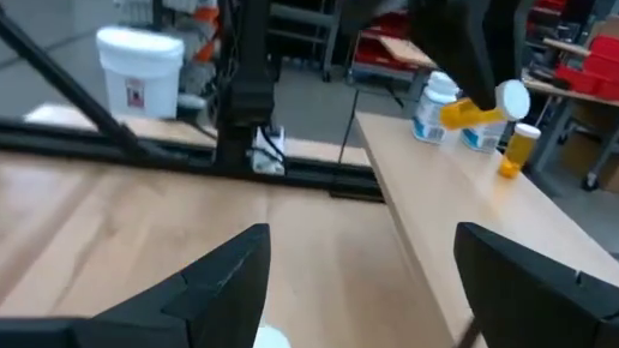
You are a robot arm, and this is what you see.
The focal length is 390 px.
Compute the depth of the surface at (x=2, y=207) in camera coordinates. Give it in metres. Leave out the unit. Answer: 0.47
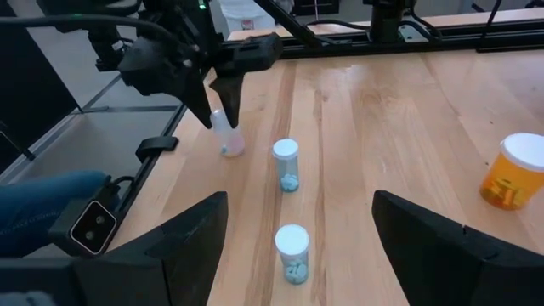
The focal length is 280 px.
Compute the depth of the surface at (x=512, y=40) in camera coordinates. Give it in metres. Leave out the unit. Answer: 0.49
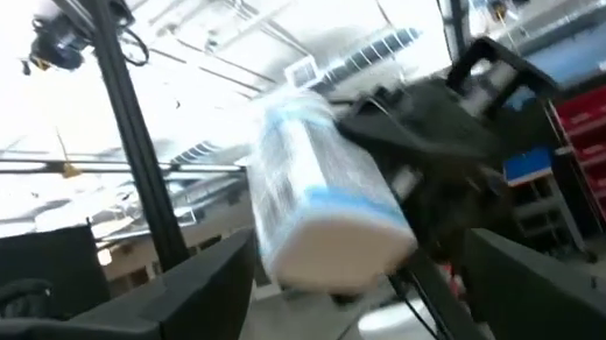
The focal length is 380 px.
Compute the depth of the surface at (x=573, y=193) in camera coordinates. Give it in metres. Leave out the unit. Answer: 3.51
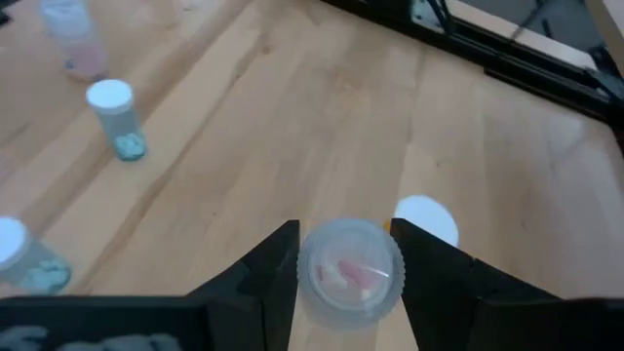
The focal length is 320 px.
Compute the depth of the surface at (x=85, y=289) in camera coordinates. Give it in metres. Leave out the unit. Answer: 0.19
